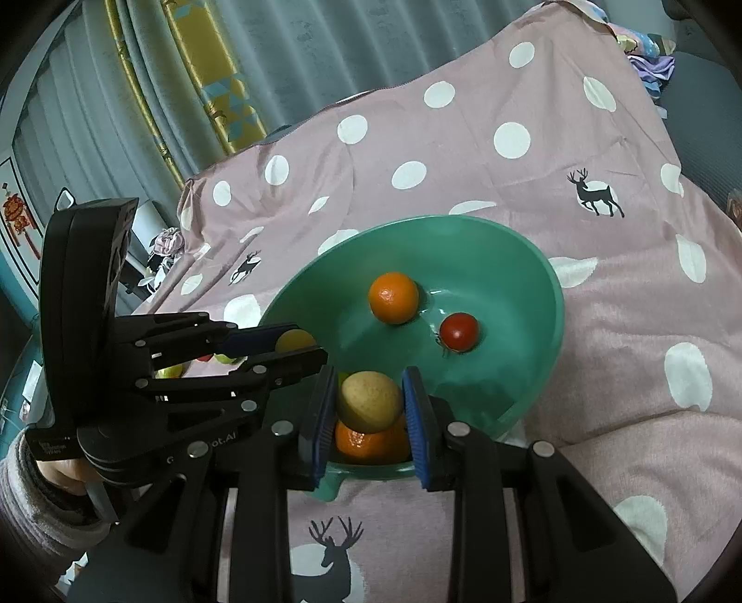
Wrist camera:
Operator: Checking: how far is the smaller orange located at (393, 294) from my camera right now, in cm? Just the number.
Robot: 23.8
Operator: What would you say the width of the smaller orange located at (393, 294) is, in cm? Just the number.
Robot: 4.4
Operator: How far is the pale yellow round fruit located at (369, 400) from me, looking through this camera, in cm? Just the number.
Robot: 10.2
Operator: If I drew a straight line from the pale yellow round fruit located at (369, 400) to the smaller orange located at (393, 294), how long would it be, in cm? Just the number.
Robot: 14.5
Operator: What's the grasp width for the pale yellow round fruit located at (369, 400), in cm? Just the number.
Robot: 2.5
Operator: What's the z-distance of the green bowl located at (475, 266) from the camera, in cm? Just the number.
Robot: 22.3
